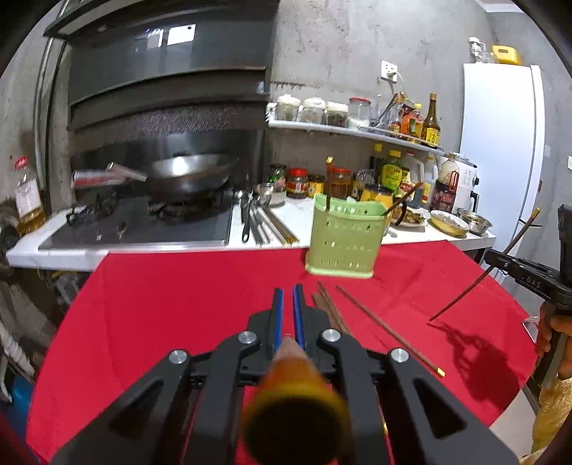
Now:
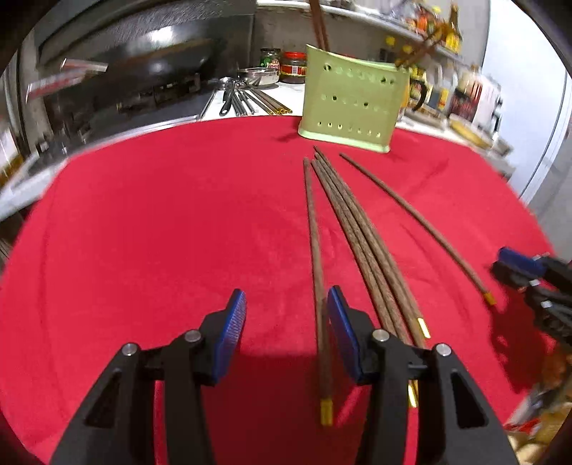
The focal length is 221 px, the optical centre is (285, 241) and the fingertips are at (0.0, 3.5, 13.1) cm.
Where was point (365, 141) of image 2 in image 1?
[355, 271]
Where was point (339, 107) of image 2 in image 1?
[336, 250]
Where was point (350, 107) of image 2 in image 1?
[344, 250]
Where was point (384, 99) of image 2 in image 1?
[368, 241]
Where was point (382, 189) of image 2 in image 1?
[364, 312]
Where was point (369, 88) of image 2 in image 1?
[357, 234]
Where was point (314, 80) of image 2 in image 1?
[318, 231]
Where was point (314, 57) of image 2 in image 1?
[318, 215]
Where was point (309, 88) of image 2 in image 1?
[314, 237]
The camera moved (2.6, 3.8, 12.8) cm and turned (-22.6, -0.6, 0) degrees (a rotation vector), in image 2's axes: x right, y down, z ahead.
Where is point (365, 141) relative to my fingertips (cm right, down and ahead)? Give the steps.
Same point in image 1: (355, 271)
Lens distortion: too large to triangulate
Depth ≈ 27.8 cm
Right of the camera ≈ 11.4 cm
Down from the camera ≈ -14.2 cm
From the fingertips = (right, down, depth) - fingertips = (11.4, -14.2, 27.8) - (0.0, 3.5, 13.1) = (11.4, -17.7, 14.7) cm
Would closing now pinch that exact spot? no
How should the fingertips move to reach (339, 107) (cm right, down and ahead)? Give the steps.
Same point in image 1: (336, 250)
Lens distortion: too large to triangulate
Depth ≈ 24.5 cm
Right of the camera ≈ 7.1 cm
Down from the camera ≈ -17.5 cm
From the fingertips = (right, down, depth) - fingertips = (7.1, -17.5, 24.5) - (0.0, 3.5, 13.1) = (7.1, -21.0, 11.4) cm
Would closing now pinch that exact spot? no
